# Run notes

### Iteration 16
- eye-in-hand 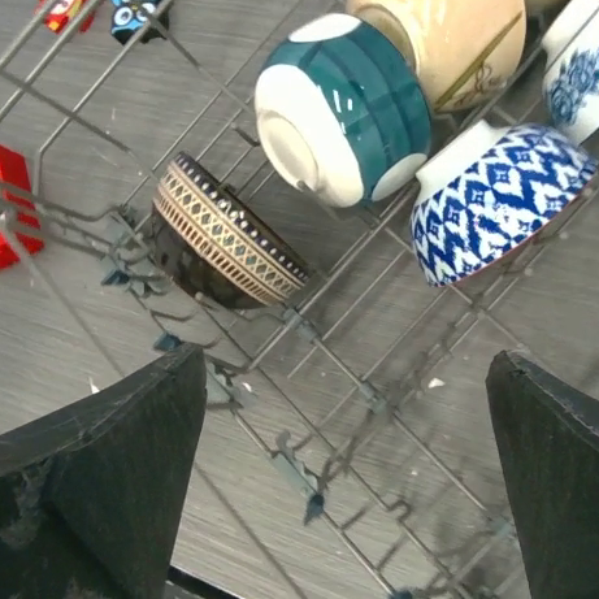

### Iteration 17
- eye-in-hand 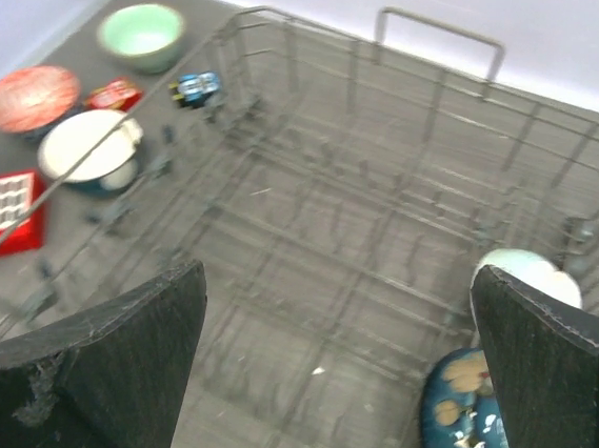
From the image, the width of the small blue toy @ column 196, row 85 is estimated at 0.069 m.
